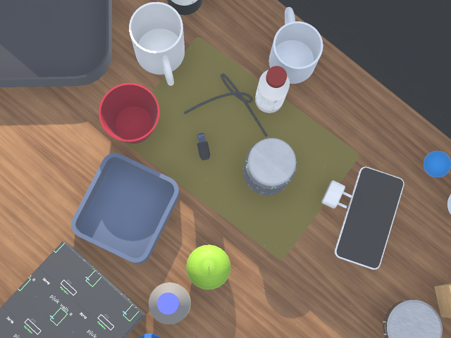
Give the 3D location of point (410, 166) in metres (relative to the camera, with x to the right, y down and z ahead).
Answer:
(0.299, -0.004, 1.185)

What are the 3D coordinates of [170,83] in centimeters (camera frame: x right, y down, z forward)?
(-8.5, -13.3, 113.4)

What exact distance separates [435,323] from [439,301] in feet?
0.147

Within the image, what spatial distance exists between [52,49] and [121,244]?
13.42 inches

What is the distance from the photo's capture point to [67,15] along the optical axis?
1.210 meters

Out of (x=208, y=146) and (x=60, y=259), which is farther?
(x=208, y=146)

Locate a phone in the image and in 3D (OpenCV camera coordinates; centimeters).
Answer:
[369, 217], at (22.8, 7.8, 116.0)

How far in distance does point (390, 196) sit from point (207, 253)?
31.0 cm

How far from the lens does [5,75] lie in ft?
3.900

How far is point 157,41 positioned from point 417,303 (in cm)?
58.6

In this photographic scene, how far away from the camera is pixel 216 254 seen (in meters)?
1.094

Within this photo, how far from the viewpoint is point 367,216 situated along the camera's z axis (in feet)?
3.806

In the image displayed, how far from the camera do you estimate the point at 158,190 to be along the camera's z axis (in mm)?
1163

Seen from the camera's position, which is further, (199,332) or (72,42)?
(72,42)

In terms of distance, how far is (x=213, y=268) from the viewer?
3.561 feet

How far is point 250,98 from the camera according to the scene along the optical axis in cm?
119.3

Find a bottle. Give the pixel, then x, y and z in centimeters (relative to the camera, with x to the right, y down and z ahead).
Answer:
(169, 303), at (-7.7, 18.5, 101.0)

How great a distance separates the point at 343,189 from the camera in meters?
1.150
